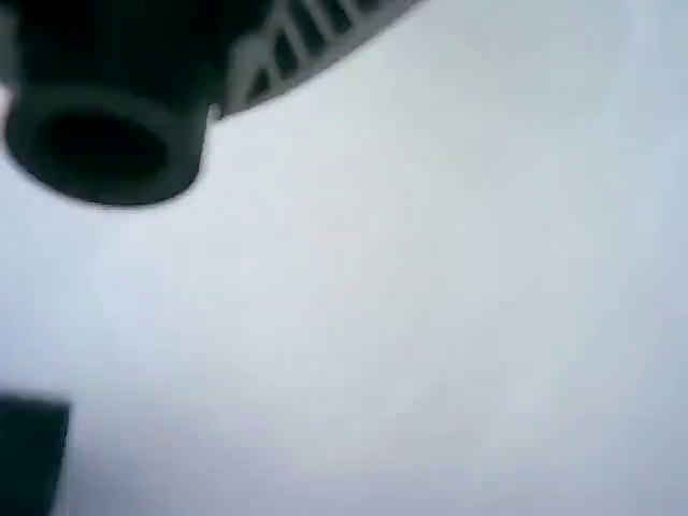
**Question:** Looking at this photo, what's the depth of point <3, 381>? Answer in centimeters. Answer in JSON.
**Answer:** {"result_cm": 22.2}

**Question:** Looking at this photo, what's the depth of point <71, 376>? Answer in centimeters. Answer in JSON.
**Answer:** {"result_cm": 22.2}

